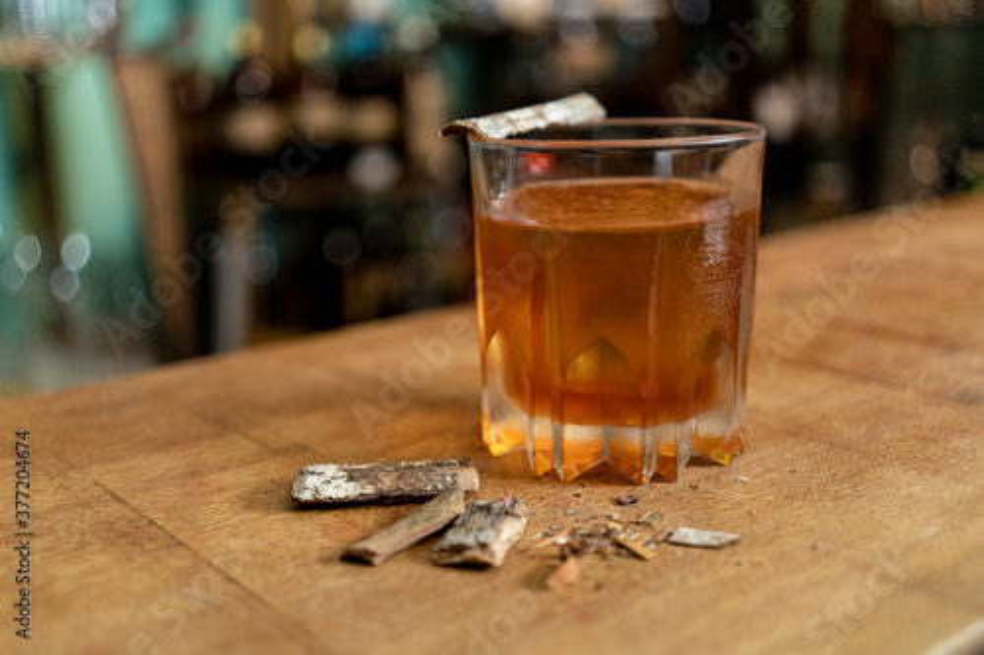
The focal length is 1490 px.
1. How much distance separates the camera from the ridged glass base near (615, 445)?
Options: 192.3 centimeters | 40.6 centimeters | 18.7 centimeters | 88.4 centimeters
40.6 centimeters
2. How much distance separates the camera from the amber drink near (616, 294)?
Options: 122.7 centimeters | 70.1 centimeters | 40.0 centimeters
40.0 centimeters
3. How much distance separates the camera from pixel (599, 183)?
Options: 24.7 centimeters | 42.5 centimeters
42.5 centimeters
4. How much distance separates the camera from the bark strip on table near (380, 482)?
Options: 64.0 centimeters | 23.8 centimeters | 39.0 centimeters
39.0 centimeters
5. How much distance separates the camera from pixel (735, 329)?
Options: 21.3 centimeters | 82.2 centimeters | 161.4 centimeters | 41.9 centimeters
41.9 centimeters
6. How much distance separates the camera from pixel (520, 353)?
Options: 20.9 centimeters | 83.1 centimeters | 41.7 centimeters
41.7 centimeters
